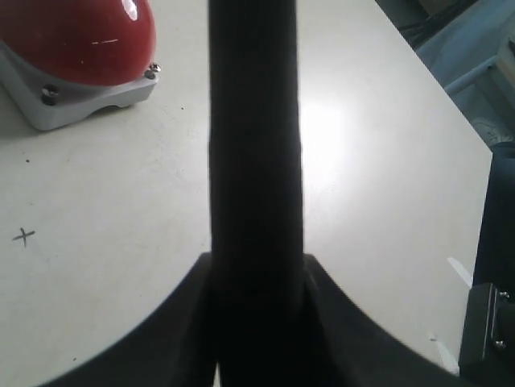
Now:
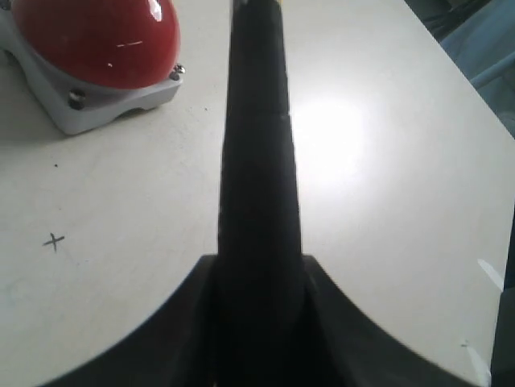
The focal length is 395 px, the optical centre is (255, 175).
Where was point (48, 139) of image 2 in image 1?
[20, 134]
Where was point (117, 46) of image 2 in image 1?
[92, 43]
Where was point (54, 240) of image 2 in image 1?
[24, 235]
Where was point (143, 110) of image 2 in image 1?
[118, 108]
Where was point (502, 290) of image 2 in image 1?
[471, 287]
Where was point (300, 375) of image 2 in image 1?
on the gripper
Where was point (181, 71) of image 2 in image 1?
[157, 70]
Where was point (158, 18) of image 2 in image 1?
[134, 18]
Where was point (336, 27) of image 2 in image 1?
[313, 31]
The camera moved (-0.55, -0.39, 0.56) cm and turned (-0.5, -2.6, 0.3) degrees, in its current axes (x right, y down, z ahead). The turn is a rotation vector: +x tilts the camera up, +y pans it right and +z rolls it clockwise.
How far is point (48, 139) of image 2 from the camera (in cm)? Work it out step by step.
Match in image 1: (20, 134)
Lens distortion: small
With the camera's turn undone = (20, 134) rotated by (0.5, 2.6, -0.3) degrees = (43, 133)
Parallax in y = 133 - 139 = -6 px, too small to triangulate
Depth: about 22.5 cm
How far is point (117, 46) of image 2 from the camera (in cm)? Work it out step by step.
Match in image 1: (92, 43)
Lens distortion: small
With the camera's turn undone = (92, 43) rotated by (0.5, 2.6, -0.3) degrees = (111, 42)
Parallax in x = 111 - 117 = -6 px, too small to triangulate
Depth: about 21.1 cm
